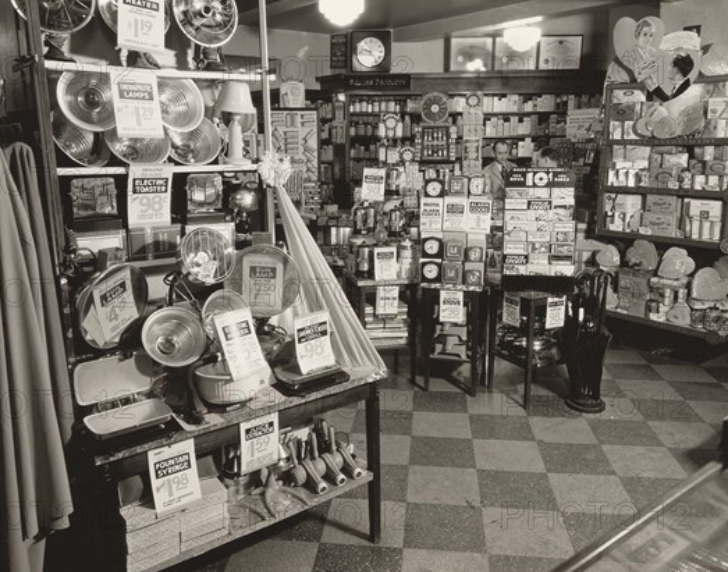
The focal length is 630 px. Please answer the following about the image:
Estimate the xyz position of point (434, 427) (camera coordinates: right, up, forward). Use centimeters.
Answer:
(47, -93, 416)

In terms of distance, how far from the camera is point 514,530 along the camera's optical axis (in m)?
3.05

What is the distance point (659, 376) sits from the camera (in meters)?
5.06

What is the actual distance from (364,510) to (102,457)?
154 cm

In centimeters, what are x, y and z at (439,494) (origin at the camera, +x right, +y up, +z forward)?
(40, -111, 336)

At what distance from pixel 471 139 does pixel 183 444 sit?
729 cm

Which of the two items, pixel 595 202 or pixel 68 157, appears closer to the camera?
pixel 68 157

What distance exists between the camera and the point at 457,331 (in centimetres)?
508

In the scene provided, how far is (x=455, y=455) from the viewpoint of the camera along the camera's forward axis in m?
3.79

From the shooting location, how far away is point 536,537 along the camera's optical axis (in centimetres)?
300

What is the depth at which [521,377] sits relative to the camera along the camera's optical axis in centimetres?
503

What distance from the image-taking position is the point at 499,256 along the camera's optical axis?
4.96m

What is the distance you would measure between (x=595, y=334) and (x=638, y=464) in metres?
0.93

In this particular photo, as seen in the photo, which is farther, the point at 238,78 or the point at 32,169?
the point at 238,78

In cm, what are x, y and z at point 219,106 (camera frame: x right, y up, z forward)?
(-70, 87, 300)

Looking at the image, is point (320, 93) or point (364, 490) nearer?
point (364, 490)

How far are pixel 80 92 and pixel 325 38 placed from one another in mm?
8801

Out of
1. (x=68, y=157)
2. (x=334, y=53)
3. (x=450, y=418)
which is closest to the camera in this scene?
(x=68, y=157)

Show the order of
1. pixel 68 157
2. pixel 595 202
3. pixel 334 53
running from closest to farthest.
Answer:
pixel 68 157 → pixel 595 202 → pixel 334 53

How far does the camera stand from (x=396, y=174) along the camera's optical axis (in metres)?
4.97

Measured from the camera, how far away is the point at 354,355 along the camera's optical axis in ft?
9.72

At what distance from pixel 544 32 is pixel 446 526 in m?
8.48

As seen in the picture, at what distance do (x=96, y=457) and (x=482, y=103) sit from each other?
8165 mm
